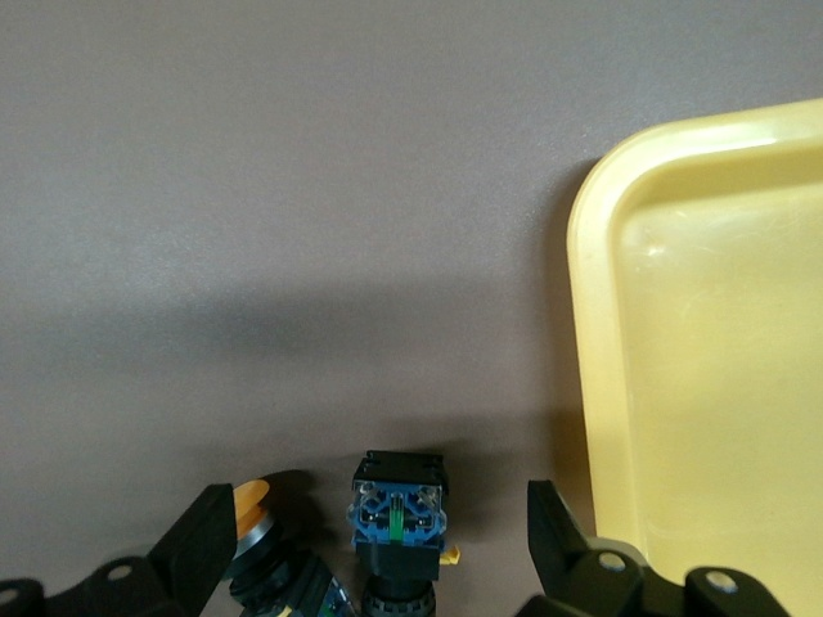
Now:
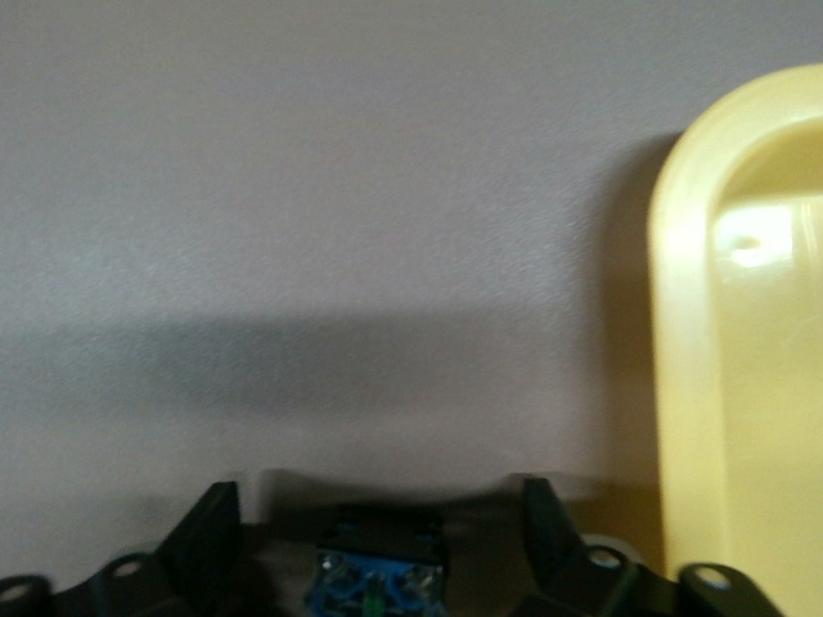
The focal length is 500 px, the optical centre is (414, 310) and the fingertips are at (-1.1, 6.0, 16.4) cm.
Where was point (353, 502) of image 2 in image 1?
[375, 448]
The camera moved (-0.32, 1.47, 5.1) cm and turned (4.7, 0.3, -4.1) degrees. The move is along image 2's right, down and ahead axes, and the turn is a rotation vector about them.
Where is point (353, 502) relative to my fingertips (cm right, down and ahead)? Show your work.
Match in image 1: (375, 448)
Lens distortion: small
With the camera's turn undone = (375, 448) rotated by (-4.7, -0.3, 4.1) degrees = (360, 490)
Shift in y = 490 − 502 = -12 px
Pixels from centre = 490 − 310 = 180 px
Depth = (focal length × move down − pixels from centre × move ahead) ÷ shift = (500 × 1.47 − 180 × 5.1) ÷ (-12) = (735 − 918) ÷ (-12) = -183 ÷ (-12) = 15.2 cm
Right of the camera = (x − centre x) × depth ÷ focal length = (353 − 414) × 15.2 ÷ 500 = -1.9 cm
Down from the camera = (y − centre y) × depth ÷ focal length = (502 − 310) × 15.2 ÷ 500 = 5.8 cm
Offset = (right, down, depth) − fingertips = (-1.9, 5.8, 15.2) − (-1.1, 6.0, 16.4) = (-0.8, -0.2, -1.2) cm
Would closing now pinch that exact spot? yes
